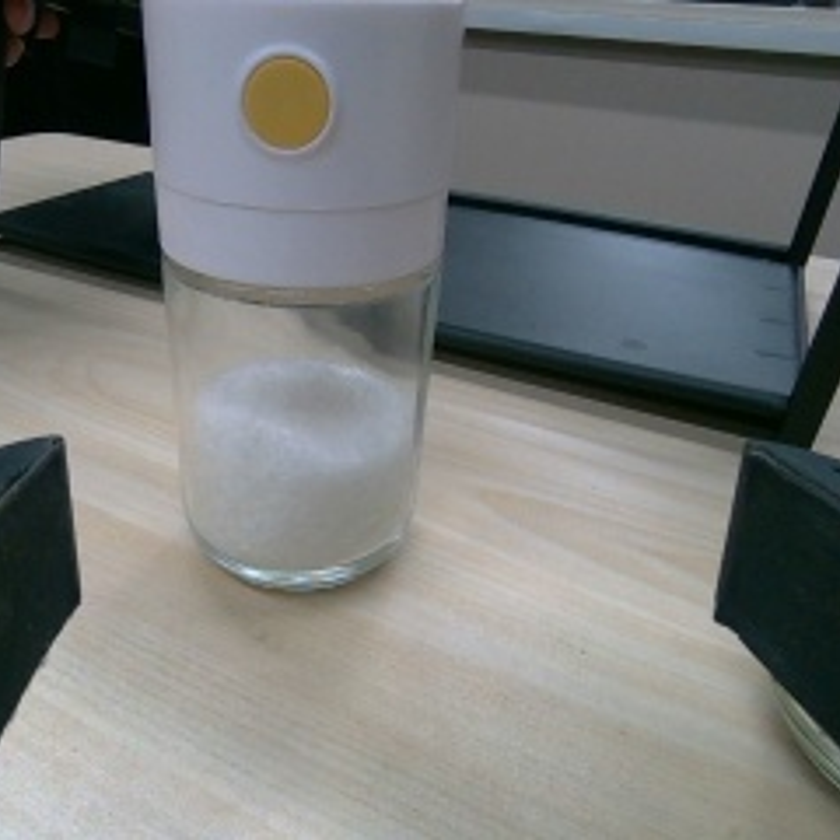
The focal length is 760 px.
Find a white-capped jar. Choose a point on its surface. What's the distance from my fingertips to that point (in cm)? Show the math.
Where the fingertips would meet: at (384, 465), depth ≈ 11.2 cm
White-capped jar: at (302, 85), depth ≈ 12.1 cm
Forward = object depth - fingertip depth = 12.1 - 11.2 = 0.9 cm
Right of the fingertips ≈ -1.2 cm
Down from the fingertips ≈ -6.0 cm
Distance = sqrt(forward^2 + right^2 + down^2) = sqrt(0.9^2 + (-1.2)^2 + (-6.0)^2) = 6.2 cm
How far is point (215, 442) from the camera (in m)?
0.167
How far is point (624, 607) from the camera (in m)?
0.188
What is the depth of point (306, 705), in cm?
15.9
